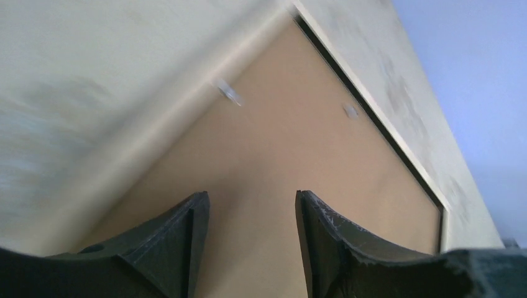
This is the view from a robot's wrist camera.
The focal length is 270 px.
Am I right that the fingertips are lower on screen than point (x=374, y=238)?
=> No.
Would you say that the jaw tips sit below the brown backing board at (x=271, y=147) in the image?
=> Yes.
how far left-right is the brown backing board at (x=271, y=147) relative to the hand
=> Right: 1.1 centimetres.
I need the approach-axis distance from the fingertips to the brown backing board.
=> 6.3 centimetres.
